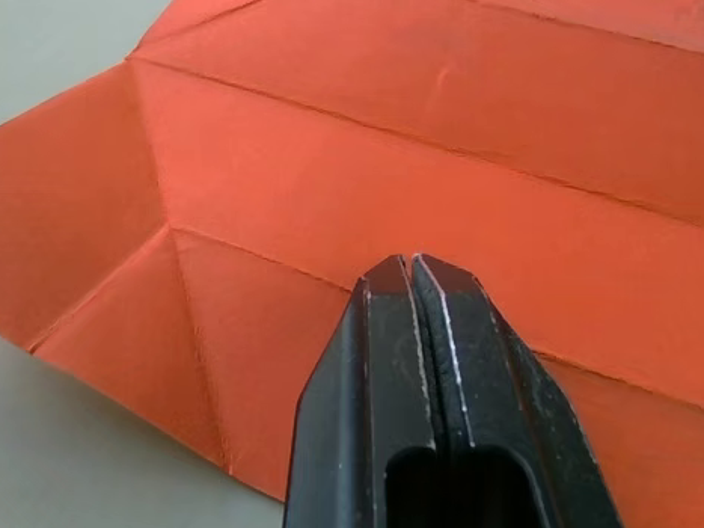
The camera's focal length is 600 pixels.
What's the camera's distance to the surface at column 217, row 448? 4 in
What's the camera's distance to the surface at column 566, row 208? 4 in
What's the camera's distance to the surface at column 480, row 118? 5 in
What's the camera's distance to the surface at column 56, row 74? 5 in
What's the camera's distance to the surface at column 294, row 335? 4 in
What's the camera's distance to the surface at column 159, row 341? 4 in
